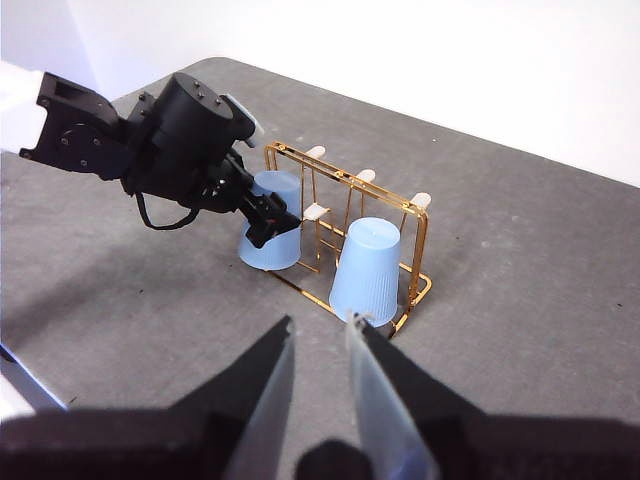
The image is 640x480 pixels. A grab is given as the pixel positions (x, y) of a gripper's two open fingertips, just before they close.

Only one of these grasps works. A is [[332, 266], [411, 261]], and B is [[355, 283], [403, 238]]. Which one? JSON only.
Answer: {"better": "A", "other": "blocked"}

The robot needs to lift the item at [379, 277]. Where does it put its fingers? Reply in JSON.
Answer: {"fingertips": [[337, 244], [402, 274]]}

